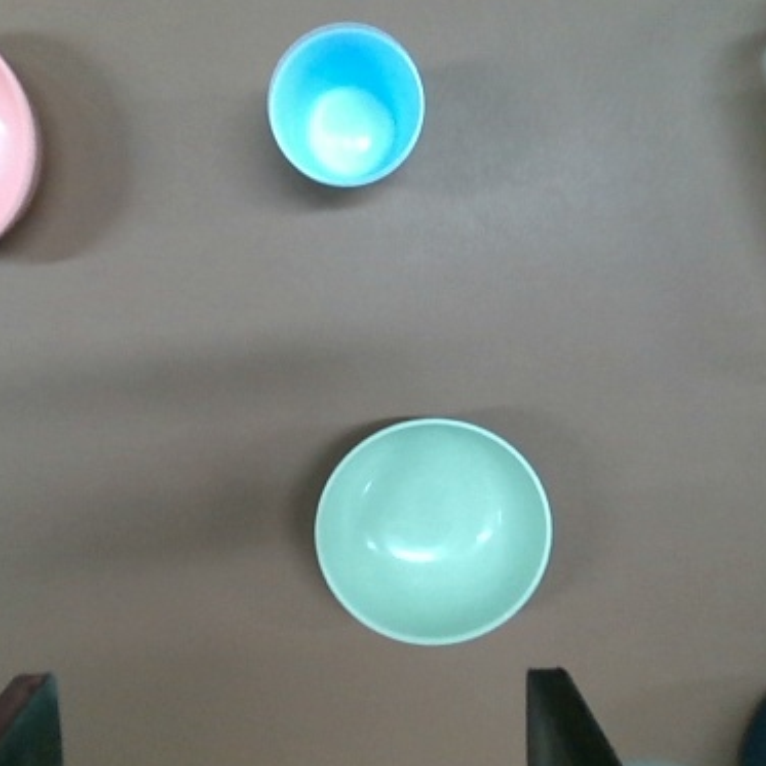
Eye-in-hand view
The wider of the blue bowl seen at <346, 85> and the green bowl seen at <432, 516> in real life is the green bowl.
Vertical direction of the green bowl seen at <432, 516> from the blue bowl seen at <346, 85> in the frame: down
